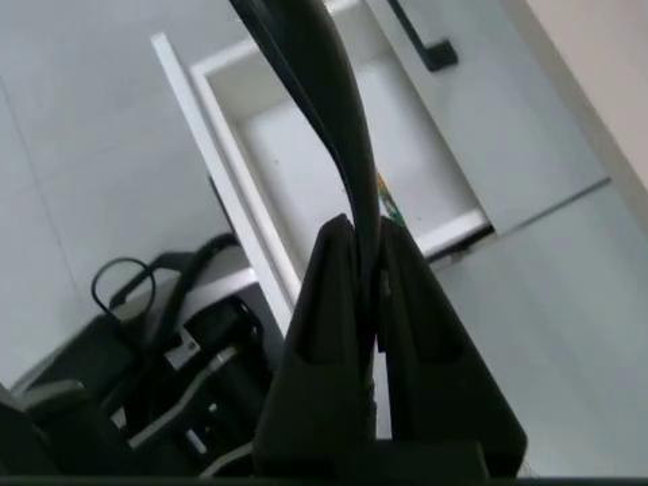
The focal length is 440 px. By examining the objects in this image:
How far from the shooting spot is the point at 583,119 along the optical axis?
0.696 ft

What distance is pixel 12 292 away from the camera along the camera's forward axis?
111.4cm

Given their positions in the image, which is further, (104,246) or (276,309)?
(104,246)

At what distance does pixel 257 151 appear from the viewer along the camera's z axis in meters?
0.655

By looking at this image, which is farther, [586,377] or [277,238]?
[277,238]

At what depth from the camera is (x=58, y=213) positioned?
111.6cm

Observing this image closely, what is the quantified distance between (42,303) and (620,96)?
4.111 feet

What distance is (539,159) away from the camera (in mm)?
295

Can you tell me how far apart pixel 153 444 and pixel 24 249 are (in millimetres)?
723

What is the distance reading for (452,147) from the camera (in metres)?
0.432

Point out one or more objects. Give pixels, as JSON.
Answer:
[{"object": "spoon", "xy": [324, 93]}, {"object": "drawer", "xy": [323, 161]}]

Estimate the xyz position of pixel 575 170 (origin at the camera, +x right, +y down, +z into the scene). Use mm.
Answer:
(153, -44, 261)

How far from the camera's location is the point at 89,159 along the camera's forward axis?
44.06 inches

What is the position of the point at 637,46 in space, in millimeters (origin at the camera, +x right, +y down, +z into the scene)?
(151, -95, 205)

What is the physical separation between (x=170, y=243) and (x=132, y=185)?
182 mm

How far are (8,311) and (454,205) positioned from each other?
1.127 metres

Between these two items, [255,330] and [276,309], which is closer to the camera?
[276,309]

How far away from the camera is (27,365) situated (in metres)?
1.088
